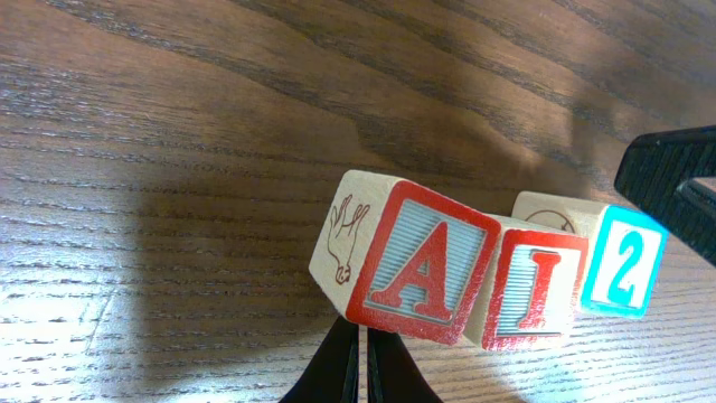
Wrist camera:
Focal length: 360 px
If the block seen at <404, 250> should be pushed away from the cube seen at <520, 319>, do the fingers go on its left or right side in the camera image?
right

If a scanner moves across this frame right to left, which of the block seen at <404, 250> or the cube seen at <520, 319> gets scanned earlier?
the cube

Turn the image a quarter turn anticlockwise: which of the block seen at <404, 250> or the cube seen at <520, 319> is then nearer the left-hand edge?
the block

